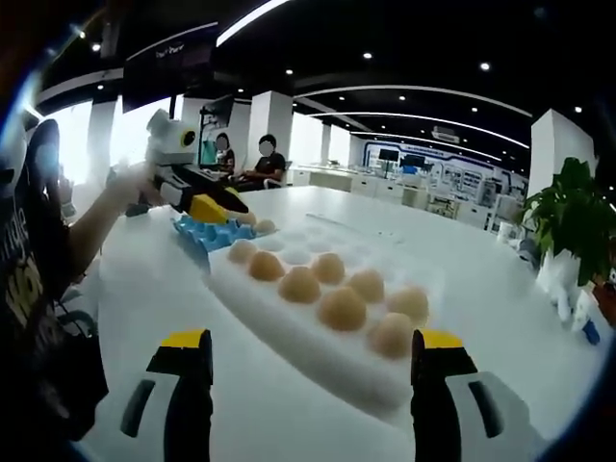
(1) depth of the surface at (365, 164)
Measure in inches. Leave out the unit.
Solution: 243.3
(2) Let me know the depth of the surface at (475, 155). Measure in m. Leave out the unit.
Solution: 4.626
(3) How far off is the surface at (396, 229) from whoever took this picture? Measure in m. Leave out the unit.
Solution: 0.570
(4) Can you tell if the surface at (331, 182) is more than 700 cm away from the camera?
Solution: no
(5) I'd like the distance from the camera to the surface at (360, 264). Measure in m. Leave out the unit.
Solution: 0.283
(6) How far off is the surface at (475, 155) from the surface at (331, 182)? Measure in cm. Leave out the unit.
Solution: 549.9
